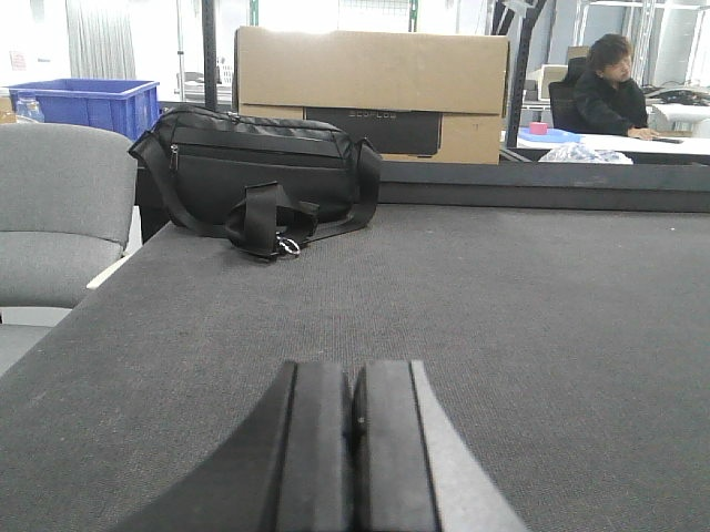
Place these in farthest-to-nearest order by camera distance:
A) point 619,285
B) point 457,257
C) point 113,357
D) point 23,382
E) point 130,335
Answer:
point 457,257 → point 619,285 → point 130,335 → point 113,357 → point 23,382

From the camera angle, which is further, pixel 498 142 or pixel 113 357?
pixel 498 142

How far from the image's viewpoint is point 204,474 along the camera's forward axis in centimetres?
7.5

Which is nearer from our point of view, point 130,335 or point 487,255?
point 130,335

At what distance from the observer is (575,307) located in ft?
1.859

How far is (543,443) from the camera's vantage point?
0.360 m

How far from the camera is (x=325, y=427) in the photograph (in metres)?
0.085

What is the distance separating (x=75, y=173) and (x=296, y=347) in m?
0.903

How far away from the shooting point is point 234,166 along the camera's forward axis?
0.781 m

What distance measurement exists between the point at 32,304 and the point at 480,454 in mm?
1154

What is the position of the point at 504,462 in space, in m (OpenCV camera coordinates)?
(0.101, 0.137, 0.342)

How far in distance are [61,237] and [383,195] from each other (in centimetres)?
71.8

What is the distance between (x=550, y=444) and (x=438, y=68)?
693mm

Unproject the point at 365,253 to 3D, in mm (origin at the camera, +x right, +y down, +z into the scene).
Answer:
(31, 15, 711)

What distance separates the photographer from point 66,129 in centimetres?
118.0

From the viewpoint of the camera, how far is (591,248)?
0.752 m

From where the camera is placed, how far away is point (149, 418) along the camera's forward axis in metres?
0.380

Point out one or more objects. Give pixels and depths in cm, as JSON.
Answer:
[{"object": "cardboard box", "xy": [371, 89], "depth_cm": 91.4}, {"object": "blue bin", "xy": [84, 104], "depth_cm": 142.7}]
